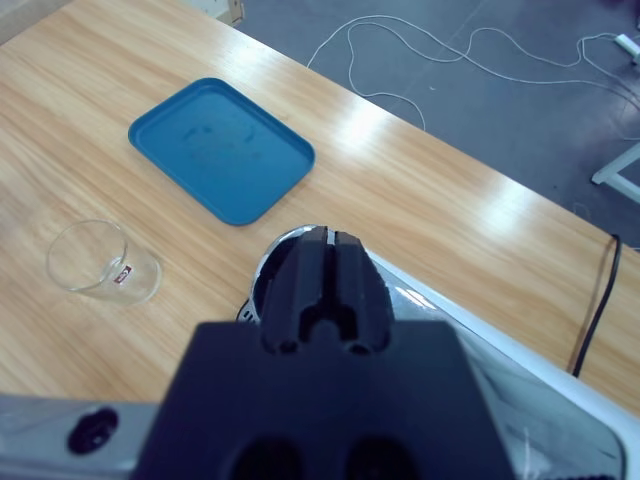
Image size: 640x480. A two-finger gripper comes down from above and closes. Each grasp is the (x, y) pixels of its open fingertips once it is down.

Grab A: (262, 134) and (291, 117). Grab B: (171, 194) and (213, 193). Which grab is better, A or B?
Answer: A

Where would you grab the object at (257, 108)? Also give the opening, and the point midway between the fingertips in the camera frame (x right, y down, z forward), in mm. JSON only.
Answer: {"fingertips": [[170, 188], [187, 175]], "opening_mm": 29, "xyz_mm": [-197, -96, 394]}

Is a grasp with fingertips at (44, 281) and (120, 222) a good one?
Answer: Yes

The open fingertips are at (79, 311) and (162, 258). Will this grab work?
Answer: Yes

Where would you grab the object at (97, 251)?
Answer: [[60, 296], [143, 241]]

